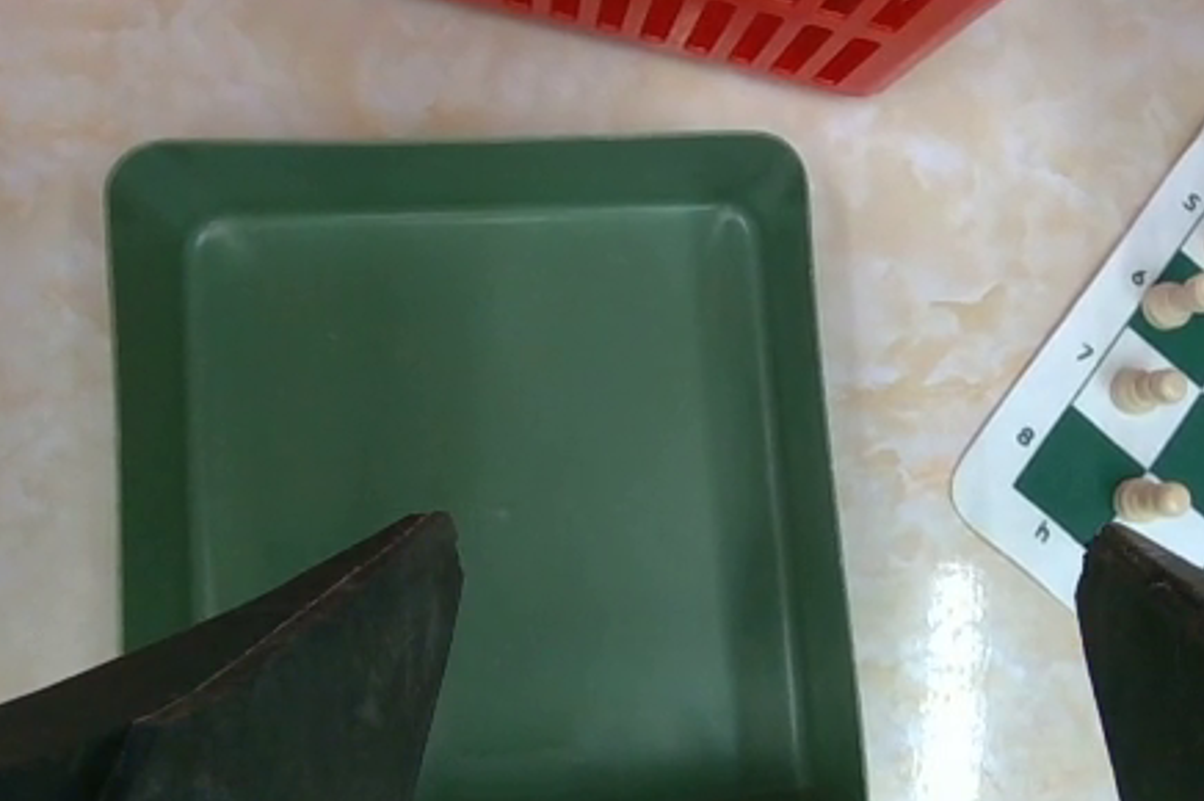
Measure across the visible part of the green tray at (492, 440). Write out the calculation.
Physical span ≈ 18.5 cm
Edges: (120, 542), (832, 470)
Apparent span = √((832 − 120)² + (542 − 470)²) = 716 px
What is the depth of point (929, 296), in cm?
37.1
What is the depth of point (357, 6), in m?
0.344
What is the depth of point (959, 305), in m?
0.373
